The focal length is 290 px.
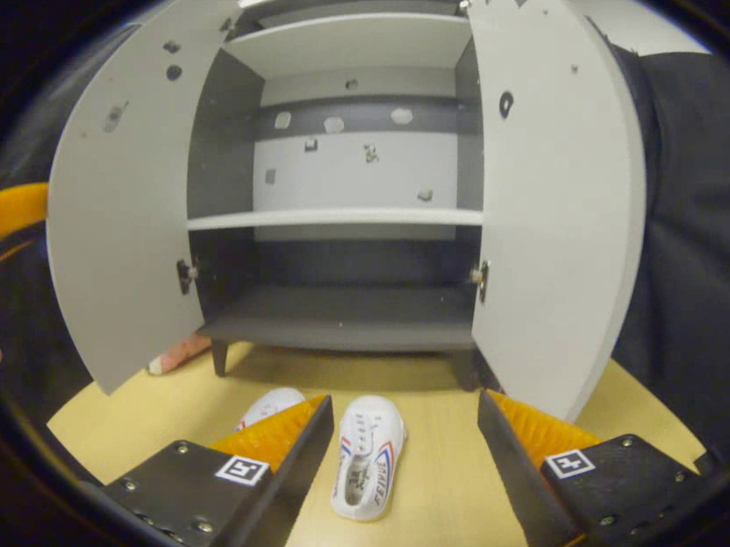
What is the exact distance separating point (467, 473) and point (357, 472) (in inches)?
5.45

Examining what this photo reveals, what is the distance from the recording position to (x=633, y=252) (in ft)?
0.340

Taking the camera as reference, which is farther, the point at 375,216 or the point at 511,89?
the point at 375,216

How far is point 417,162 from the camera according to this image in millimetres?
596

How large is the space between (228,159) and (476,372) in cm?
68.7

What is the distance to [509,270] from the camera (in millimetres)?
267

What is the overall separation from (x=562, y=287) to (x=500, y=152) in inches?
7.87

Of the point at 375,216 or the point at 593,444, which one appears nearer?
the point at 593,444

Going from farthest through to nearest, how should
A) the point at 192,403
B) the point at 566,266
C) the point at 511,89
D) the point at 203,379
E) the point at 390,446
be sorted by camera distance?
the point at 203,379 → the point at 192,403 → the point at 390,446 → the point at 511,89 → the point at 566,266

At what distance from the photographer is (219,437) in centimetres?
31.4

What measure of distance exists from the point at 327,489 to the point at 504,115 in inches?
21.17

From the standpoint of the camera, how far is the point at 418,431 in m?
0.336

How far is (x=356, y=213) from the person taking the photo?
0.354 meters

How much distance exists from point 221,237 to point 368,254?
0.316 m

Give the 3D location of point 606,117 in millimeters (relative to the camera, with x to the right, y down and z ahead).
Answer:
(141, -113, 95)

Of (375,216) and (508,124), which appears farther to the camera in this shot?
(375,216)

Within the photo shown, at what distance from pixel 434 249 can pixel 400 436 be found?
43.4 cm

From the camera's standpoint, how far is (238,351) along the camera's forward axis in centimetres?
56.4

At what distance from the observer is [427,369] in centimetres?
48.3

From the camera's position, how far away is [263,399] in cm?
36.4

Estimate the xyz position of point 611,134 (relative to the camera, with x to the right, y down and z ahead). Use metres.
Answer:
(0.141, -0.098, 0.097)

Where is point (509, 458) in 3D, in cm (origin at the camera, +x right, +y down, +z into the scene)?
(5.5, 8.4, 7.8)

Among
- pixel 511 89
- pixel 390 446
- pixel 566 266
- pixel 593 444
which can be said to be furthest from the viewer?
pixel 390 446
